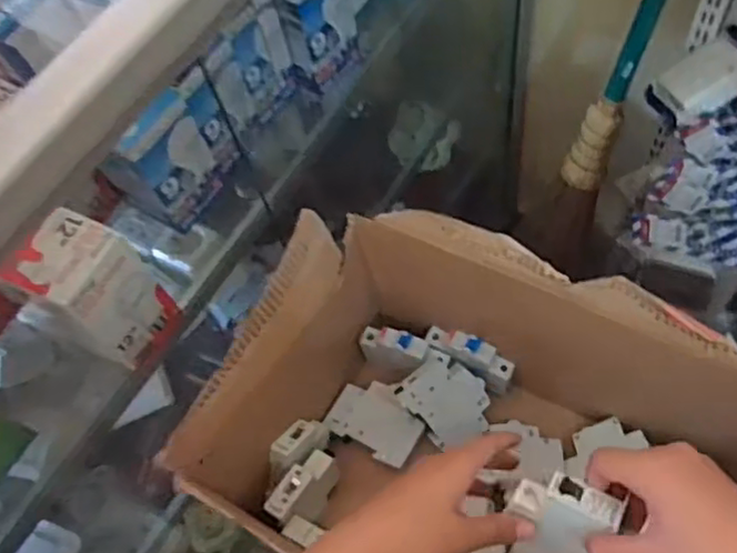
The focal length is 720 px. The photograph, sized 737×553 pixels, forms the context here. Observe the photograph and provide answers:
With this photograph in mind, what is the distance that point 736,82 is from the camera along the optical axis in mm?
733

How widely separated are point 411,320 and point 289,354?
0.14 meters

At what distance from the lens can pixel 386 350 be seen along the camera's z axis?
0.66m

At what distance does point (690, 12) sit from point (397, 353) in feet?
1.70

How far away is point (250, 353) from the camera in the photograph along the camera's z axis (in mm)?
533

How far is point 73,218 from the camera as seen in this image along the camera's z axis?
519 mm

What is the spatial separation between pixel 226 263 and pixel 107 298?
0.14 meters

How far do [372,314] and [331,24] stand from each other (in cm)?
26.2

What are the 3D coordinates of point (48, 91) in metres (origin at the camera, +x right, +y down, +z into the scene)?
(-0.162, -0.095, 0.417)

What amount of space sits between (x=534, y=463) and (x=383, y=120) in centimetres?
68.7

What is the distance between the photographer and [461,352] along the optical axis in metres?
0.64

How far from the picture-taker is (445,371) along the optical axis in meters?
0.63

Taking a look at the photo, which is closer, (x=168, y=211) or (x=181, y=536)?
(x=168, y=211)

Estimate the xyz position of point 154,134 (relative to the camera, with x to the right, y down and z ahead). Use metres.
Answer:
(-0.150, -0.102, 0.570)

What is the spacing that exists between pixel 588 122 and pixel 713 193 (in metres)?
0.24

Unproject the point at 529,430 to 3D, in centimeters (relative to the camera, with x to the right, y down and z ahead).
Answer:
(15.0, 14.1, 63.7)

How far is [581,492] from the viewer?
0.39 m

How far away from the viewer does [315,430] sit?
2.118 feet

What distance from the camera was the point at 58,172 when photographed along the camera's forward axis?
1.408 feet
